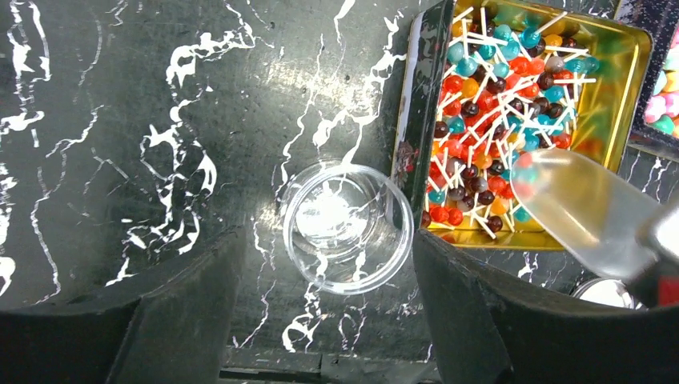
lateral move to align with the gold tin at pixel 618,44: right 22.3cm
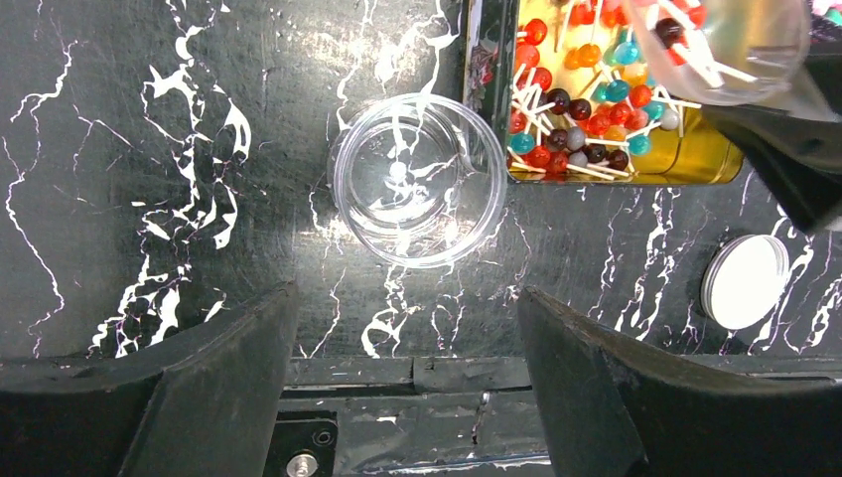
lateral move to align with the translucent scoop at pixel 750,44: right 14.5cm
